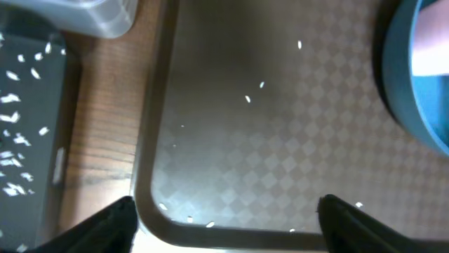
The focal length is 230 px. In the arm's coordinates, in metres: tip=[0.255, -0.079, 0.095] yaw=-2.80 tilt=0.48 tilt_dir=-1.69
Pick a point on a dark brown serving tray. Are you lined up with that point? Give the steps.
Dark brown serving tray: at (243, 157)
Where the gripper would land: (197, 163)
Offset right in the picture ≈ 0.041 m
Offset up in the picture ≈ 0.005 m
Picture right, in the arm's axes = (cos(yaw), sin(yaw)) = (cos(-2.80), sin(-2.80)) = (-0.942, -0.335)
Picture up, in the arm's axes = (-sin(yaw), cos(yaw)) = (0.335, -0.942)
Move = offset right × picture right + offset up × picture up = 0.041 × (-0.942, -0.335) + 0.005 × (0.335, -0.942) = (-0.037, -0.018) m
New position = tip + move = (0.255, -0.079) + (-0.037, -0.018) = (0.218, -0.097) m
Length of the move = √((-0.037)² + (-0.018)²) = 0.041 m
Lined up (within 0.02 m)? 0.041 ≥ 0.02, so no
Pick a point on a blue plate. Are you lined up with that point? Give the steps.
Blue plate: at (405, 97)
Where the gripper would land: (197, 163)
Offset right in the picture ≈ 0.166 m
Offset up in the picture ≈ 0.057 m
Picture right, in the arm's axes = (cos(yaw), sin(yaw)) = (cos(-2.80), sin(-2.80)) = (-0.942, -0.335)
Picture up, in the arm's axes = (-sin(yaw), cos(yaw)) = (0.335, -0.942)
Move = offset right × picture right + offset up × picture up = 0.166 × (-0.942, -0.335) + 0.057 × (0.335, -0.942) = (-0.137, -0.109) m
New position = tip + move = (0.255, -0.079) + (-0.137, -0.109) = (0.118, -0.188) m
Length of the move = √((-0.137)² + (-0.109)²) = 0.175 m
Lined up (within 0.02 m)? 0.175 ≥ 0.02, so no
